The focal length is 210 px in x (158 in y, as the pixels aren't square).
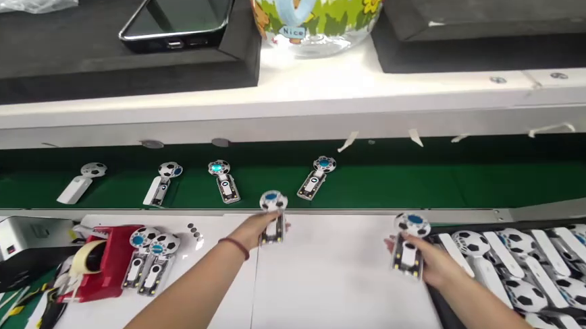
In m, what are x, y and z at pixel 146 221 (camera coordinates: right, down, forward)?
(-0.417, 0.216, 0.596)

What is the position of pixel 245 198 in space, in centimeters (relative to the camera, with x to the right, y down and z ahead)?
(-15.7, 14.9, 69.3)

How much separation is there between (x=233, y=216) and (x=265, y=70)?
55.6 centimetres

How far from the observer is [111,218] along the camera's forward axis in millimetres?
617

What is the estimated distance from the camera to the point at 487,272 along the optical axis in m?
0.464

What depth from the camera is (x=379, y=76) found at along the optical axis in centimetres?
13.3

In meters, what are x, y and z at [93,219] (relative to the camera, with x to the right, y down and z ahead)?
(-0.600, 0.222, 0.621)

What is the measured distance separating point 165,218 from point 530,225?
943 millimetres

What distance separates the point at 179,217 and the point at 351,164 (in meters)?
0.538

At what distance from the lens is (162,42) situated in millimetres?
142

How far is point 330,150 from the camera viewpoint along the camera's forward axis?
644 mm

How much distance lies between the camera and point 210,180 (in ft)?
2.254

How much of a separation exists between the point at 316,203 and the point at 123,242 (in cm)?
51.4

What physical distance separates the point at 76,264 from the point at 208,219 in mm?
288

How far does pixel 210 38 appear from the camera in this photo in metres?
0.140

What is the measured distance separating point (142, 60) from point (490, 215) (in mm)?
791

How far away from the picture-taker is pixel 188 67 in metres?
0.116

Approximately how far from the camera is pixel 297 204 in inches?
27.17
